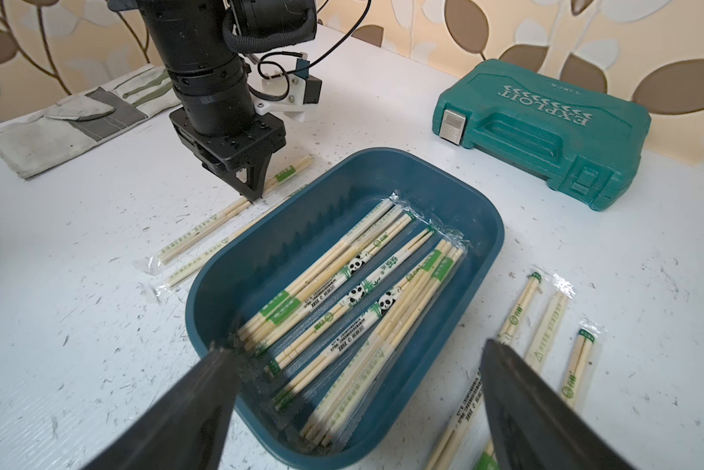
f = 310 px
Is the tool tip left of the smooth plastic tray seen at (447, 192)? yes
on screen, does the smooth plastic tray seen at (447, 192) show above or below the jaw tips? above
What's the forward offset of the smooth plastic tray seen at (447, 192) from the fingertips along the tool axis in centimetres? around 22.5 cm
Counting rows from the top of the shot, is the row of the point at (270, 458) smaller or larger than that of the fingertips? larger
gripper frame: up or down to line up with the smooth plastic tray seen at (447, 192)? down
